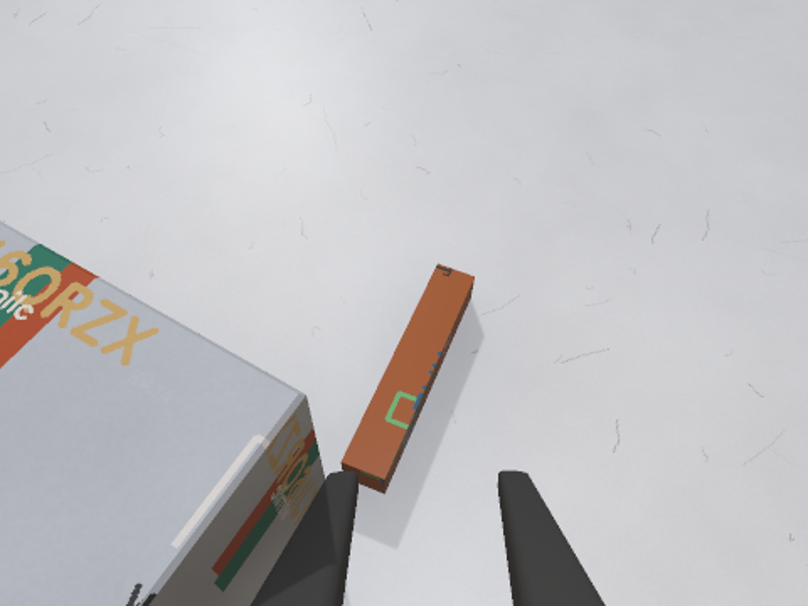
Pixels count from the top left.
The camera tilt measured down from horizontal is 57 deg.
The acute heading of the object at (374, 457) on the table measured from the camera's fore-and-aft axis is 21 deg.
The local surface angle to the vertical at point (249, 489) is 0 deg.
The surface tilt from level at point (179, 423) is 0 deg.
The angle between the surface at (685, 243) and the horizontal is 0 deg.
